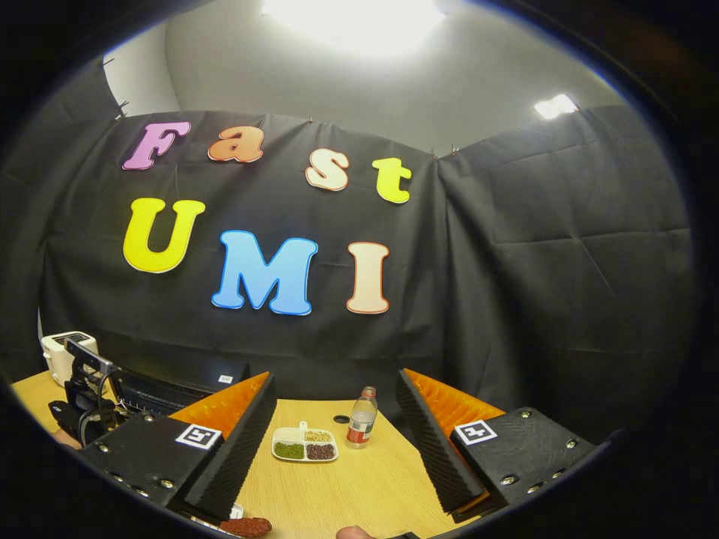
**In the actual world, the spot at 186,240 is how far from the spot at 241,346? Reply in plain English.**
The distance from the spot at 186,240 to the spot at 241,346 is 0.440 m.

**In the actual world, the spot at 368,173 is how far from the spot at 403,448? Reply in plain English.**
The distance from the spot at 368,173 to the spot at 403,448 is 1.098 m.

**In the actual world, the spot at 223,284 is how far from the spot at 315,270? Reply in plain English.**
The distance from the spot at 223,284 to the spot at 315,270 is 0.308 m.

